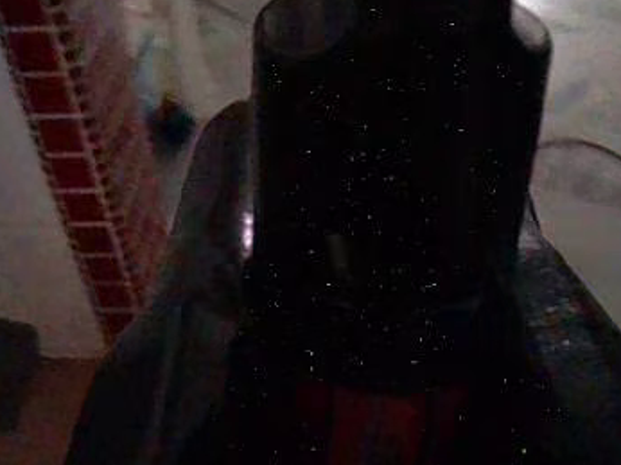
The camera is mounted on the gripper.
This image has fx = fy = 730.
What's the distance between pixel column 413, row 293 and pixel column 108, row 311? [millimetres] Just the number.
918
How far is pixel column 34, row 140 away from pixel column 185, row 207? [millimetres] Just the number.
745
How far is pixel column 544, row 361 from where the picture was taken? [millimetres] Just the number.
62
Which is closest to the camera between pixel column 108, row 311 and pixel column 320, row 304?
pixel column 320, row 304
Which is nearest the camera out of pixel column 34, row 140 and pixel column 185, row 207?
pixel column 185, row 207
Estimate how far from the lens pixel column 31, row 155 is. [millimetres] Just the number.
783
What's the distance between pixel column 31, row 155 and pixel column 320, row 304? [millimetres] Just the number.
784
